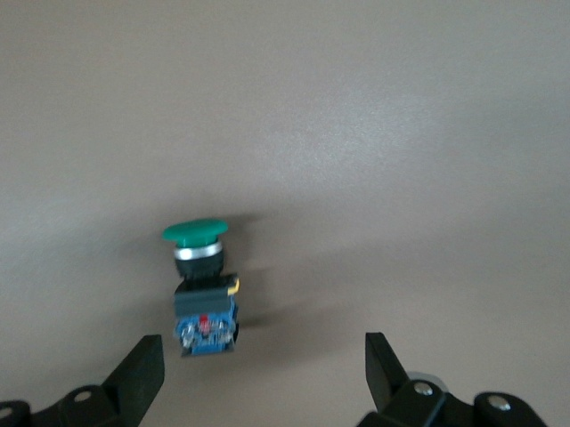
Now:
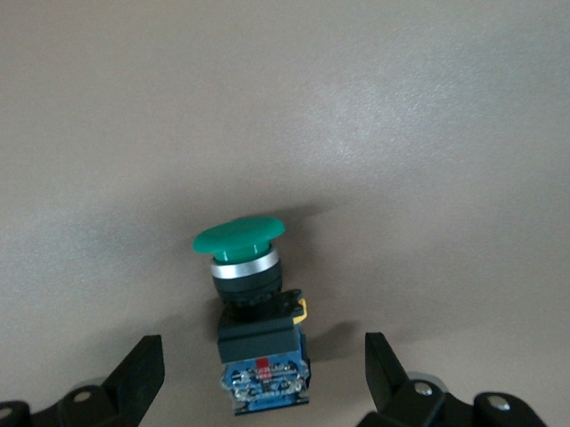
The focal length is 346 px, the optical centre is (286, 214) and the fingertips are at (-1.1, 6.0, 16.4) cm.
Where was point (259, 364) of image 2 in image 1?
[201, 321]
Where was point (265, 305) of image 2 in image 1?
[209, 279]
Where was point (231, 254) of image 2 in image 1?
[188, 242]
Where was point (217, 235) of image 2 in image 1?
[181, 228]
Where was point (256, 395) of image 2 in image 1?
[197, 343]
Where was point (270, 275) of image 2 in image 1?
[215, 259]
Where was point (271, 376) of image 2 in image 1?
[209, 330]
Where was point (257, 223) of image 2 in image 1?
[210, 223]
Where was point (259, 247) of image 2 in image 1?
[209, 239]
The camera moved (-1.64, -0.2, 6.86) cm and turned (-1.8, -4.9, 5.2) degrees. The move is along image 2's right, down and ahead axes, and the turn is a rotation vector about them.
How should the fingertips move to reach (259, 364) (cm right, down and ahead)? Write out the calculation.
Match in image 1: (201, 321)
Lens distortion: small
Without the rotation = (201, 321) rotated by (1.8, 4.9, -5.2) degrees = (242, 313)
Parallax in y = 313 - 364 = -51 px
Pixels from centre = 313 - 214 = 99 px
Depth = (focal length * move down - pixels from centre * move ahead) / parallax = (346 * (-0.2) - 99 * 6.86) / (-51) = (-69.2 - 679.14) / (-51) = -748.34 / (-51) = 14.7 cm
Right of the camera = (x - centre x) * depth / focal length = (259 - 286) * 14.7 / 346 = -1.1 cm
Down from the camera = (y - centre y) * depth / focal length = (364 - 214) * 14.7 / 346 = 6.4 cm
From the fingertips = (right, down, depth) - fingertips = (-1.1, 6.4, 14.7) - (-1.1, 6.0, 16.4) = (0.0, 0.4, -1.7) cm
Between the fingers? yes
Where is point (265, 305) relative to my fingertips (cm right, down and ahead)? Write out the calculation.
Match in image 1: (209, 279)
Lens distortion: small
Without the rotation = (209, 279) rotated by (1.8, 4.9, -5.2) degrees = (245, 272)
Parallax in y = 272 - 305 = -33 px
Pixels from centre = 272 - 214 = 58 px
Depth = (focal length * move down - pixels from centre * move ahead) / parallax = (346 * (-0.2) - 58 * 6.86) / (-33) = (-69.2 - 397.88) / (-33) = -467.08 / (-33) = 14.2 cm
Right of the camera = (x - centre x) * depth / focal length = (265 - 286) * 14.2 / 346 = -0.9 cm
Down from the camera = (y - centre y) * depth / focal length = (305 - 214) * 14.2 / 346 = 3.7 cm
From the fingertips = (right, down, depth) - fingertips = (-0.9, 3.7, 14.2) - (-1.1, 6.0, 16.4) = (0.2, -2.3, -2.2) cm
Between the fingers? no
